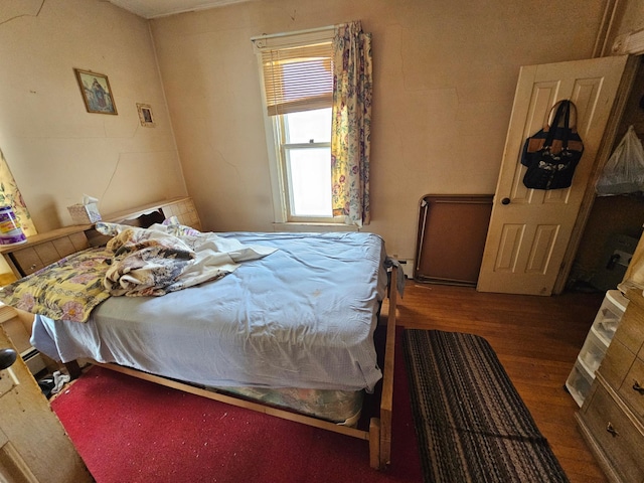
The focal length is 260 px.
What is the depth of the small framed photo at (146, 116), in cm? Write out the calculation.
Opposite edges: (143, 103), (148, 126)
Real span ≈ 23.1 cm
Apparent span = √((148 − 143)² + (126 − 103)²) = 24 px
Distance from the camera = focal length × real span / apparent span = 260 × 23.1 / 24 = 250.2 cm
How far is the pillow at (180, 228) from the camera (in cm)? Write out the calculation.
Opposite edges: (167, 218), (196, 236)
Real span ≈ 27.0 cm
Apparent span = √((196 − 167)² + (236 − 218)²) = 34 px
Distance from the camera = focal length × real span / apparent span = 260 × 27.0 / 34 = 206.5 cm
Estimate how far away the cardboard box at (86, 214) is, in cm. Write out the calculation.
Opposite edges: (69, 215), (99, 212)
Real span ≈ 21.9 cm
Apparent span = √((99 − 69)² + (215 − 212)²) = 30 px
Distance from the camera = focal length × real span / apparent span = 260 × 21.9 / 30 = 189.8 cm
